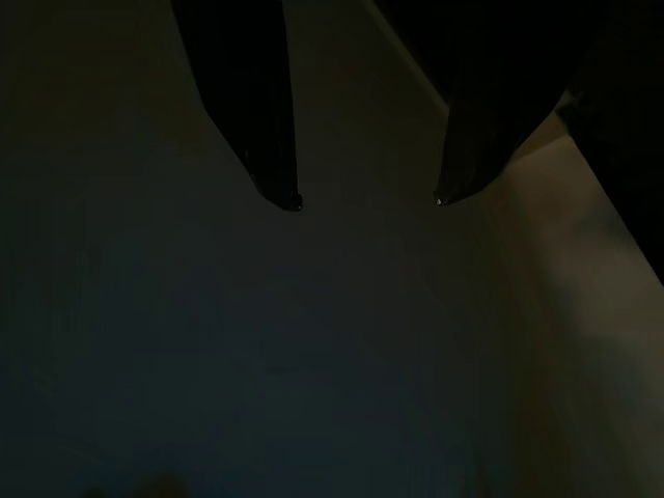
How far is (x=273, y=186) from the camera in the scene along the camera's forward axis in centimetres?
9.1

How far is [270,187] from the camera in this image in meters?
0.092
